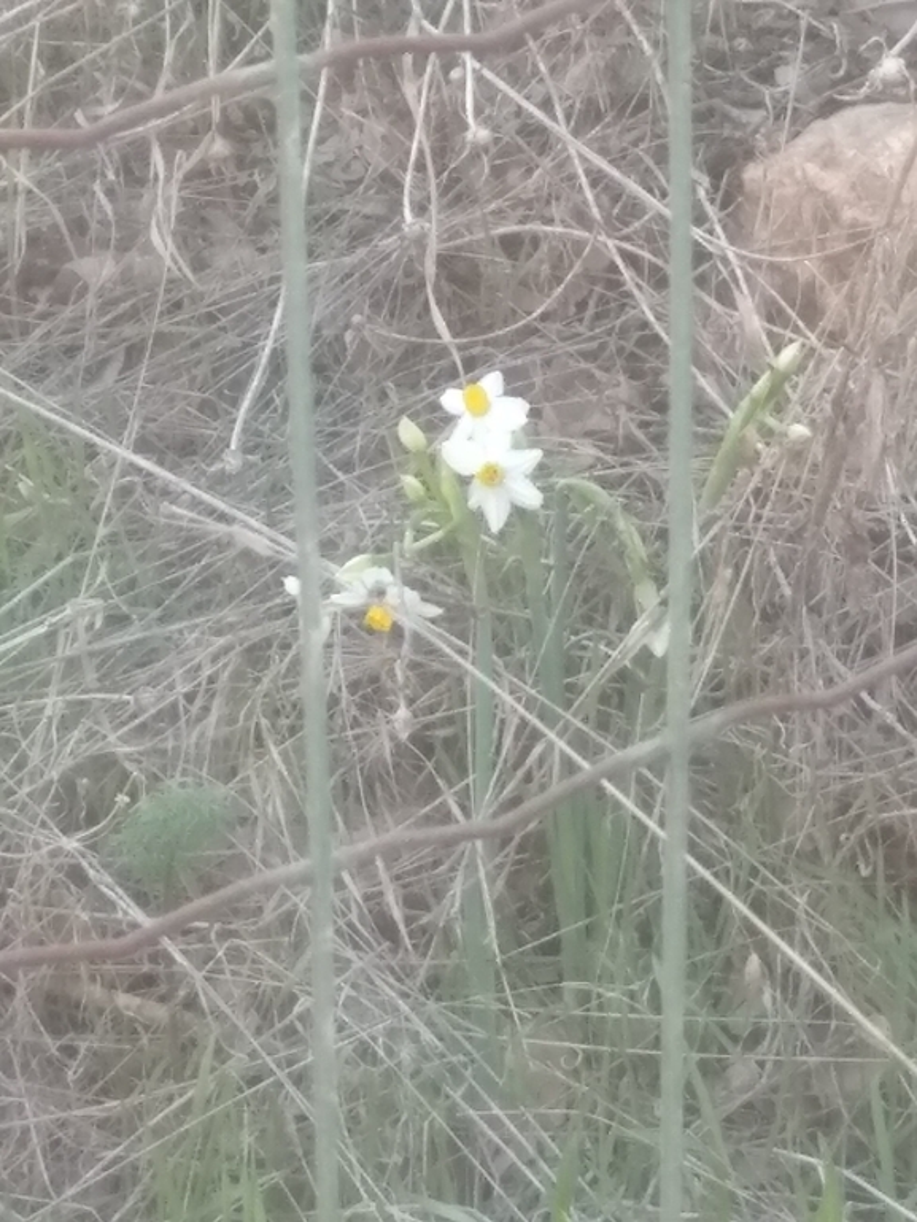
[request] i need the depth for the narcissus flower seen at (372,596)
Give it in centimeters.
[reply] 78.7 cm
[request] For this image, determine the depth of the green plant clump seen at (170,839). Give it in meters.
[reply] 0.939 m
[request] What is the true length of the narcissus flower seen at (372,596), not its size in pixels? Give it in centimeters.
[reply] 5.2 cm
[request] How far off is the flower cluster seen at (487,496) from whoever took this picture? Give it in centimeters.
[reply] 78.5 cm
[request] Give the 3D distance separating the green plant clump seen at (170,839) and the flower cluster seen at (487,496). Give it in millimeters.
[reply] 234 mm
